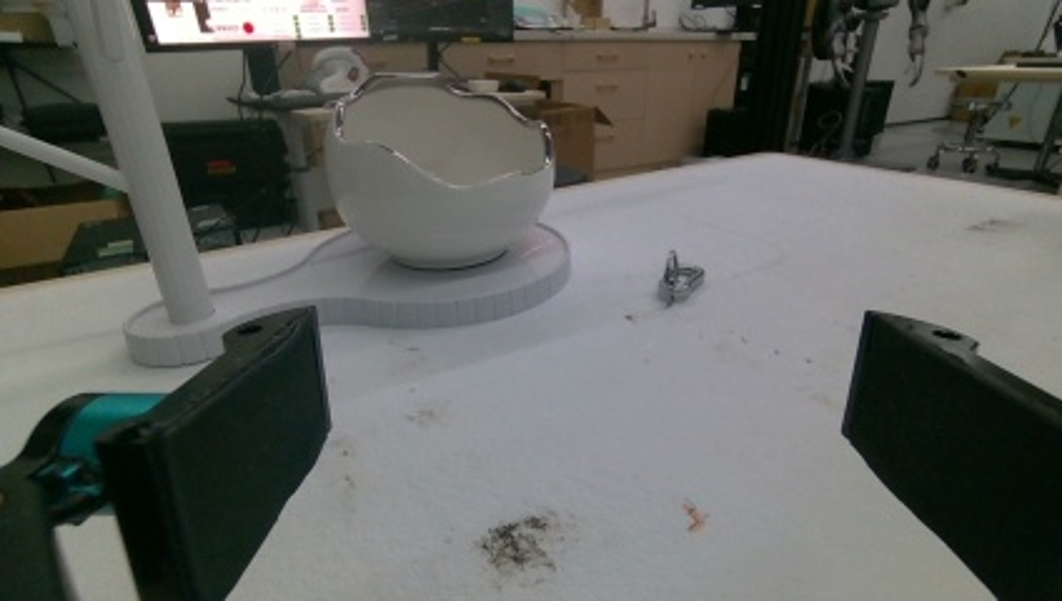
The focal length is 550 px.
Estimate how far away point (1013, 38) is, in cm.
362.6
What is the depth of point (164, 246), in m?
0.25
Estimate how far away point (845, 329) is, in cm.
28.4
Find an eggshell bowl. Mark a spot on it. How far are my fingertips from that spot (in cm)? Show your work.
Where the fingertips would meet: pixel (577, 336), depth ~ 11.4 cm
Eggshell bowl: pixel (437, 156), depth ~ 37.1 cm
Ahead = object depth - fingertip depth = 37.1 - 11.4 = 25.7 cm
Right of the fingertips ~ -7.4 cm
Down from the fingertips ~ -10.6 cm
Total distance = sqrt(ahead**2 + right**2 + down**2) = sqrt(25.7**2 + (-7.4)**2 + (-10.6)**2) = 28.8 cm
